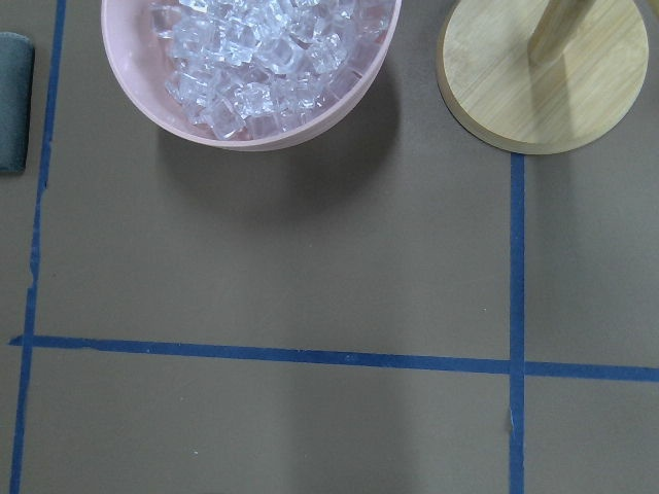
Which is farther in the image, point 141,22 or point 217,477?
point 217,477

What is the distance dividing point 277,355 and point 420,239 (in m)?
0.144

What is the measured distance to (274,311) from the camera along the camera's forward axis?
0.378 metres

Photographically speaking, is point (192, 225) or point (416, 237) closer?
point (416, 237)

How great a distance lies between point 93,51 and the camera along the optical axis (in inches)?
16.84

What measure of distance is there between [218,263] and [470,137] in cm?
22.3

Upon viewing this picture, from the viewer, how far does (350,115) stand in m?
0.384

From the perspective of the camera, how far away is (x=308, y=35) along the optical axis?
1.081 feet

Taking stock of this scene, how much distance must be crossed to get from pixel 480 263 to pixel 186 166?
25.1 centimetres

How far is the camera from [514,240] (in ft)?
1.163

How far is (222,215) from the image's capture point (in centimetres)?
39.3

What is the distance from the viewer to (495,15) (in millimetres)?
361

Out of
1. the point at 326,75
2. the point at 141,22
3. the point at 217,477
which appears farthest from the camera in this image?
the point at 217,477

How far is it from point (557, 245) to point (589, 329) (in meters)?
0.064

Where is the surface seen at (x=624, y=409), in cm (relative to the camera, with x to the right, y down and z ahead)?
(20.6, 11.5, 33.2)

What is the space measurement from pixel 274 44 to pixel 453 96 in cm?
13.8

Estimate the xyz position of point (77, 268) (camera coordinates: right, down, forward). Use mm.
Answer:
(-218, 20, 410)

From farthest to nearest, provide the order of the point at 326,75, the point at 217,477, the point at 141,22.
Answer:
the point at 217,477 → the point at 141,22 → the point at 326,75

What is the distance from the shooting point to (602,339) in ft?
1.112

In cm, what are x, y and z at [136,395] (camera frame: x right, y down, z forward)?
(-15.9, 12.3, 39.1)

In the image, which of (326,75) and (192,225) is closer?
(326,75)

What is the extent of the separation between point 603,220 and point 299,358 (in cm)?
24.9

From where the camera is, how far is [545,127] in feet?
1.144
